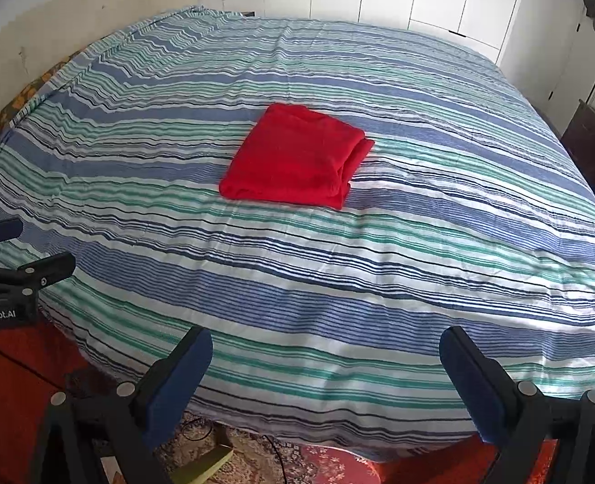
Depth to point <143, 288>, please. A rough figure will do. About 30 centimetres
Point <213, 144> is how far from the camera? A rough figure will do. About 48 centimetres
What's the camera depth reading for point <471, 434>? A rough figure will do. About 19 centimetres
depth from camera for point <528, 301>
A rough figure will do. About 28 centimetres
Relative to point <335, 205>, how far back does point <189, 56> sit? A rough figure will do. About 45 centimetres
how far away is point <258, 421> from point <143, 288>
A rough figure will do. About 20 centimetres
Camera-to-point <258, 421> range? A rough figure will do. About 23 centimetres
